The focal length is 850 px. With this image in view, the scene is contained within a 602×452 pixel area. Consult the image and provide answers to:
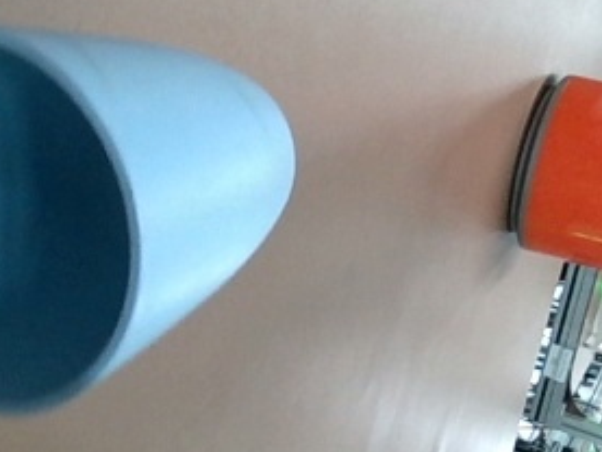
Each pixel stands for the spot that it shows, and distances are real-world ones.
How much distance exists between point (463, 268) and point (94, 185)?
1.684 ft

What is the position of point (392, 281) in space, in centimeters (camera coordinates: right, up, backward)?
(5.9, -3.5, -54.2)

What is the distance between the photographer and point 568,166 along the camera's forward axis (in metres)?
0.734

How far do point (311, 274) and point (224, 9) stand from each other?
16.7 cm

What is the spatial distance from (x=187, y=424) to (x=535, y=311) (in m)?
0.829

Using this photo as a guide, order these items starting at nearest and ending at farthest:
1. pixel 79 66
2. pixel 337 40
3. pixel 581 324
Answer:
pixel 79 66, pixel 337 40, pixel 581 324

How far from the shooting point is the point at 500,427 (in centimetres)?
111.6

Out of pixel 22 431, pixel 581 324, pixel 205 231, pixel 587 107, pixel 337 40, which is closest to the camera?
pixel 205 231

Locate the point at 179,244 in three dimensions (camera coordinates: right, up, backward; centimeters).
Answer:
(-2.4, -0.4, -16.9)

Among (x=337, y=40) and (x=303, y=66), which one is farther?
(x=337, y=40)

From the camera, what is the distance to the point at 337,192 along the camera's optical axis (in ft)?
1.385

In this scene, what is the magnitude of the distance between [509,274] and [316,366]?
1.524ft

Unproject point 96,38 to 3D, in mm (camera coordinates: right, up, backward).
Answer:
(-44, 40, -180)

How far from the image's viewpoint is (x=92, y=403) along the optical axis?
0.931ft

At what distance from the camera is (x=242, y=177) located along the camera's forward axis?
20.0 centimetres

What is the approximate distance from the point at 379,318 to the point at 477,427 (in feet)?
1.550

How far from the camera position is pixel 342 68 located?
0.388 m

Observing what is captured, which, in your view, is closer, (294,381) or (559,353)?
(294,381)

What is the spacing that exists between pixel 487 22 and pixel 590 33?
39.2cm

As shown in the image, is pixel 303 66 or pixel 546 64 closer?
pixel 303 66

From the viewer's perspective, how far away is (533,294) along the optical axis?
3.477 feet

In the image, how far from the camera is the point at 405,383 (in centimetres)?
63.6

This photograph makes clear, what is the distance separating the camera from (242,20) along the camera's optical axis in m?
0.302
